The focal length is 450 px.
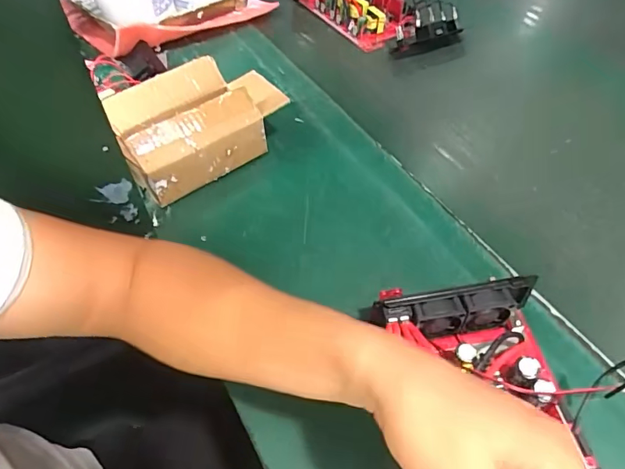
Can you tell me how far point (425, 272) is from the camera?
0.45 meters

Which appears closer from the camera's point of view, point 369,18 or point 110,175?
point 110,175

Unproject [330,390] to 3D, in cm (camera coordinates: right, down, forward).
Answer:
(1.1, 9.0, 25.8)

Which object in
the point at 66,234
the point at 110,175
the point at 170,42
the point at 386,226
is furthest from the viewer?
the point at 170,42

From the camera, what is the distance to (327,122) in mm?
573

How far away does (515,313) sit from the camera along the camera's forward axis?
379 mm

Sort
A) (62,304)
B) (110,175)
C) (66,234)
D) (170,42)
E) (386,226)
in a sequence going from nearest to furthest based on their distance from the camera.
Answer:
(62,304) < (66,234) < (110,175) < (386,226) < (170,42)

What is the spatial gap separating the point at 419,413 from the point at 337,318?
2.85 inches

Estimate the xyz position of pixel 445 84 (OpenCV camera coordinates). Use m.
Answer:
(0.204, -0.230, 0.686)

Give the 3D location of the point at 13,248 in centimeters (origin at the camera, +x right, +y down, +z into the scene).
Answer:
(-17.5, 0.8, 26.3)

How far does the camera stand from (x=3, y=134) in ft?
1.03

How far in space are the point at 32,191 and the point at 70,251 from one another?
0.09 meters

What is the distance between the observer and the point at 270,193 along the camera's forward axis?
51.5 cm

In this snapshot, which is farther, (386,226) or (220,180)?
(220,180)

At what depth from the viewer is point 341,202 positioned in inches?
19.51

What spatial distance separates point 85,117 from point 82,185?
0.223ft

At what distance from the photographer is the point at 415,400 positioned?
0.21m

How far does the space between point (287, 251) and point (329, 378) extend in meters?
0.23

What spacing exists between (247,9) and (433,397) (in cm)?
72.7

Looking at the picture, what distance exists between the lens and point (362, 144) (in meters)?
0.53

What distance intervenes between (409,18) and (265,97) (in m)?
0.36

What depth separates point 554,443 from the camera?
0.19 meters

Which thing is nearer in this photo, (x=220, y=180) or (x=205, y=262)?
(x=205, y=262)
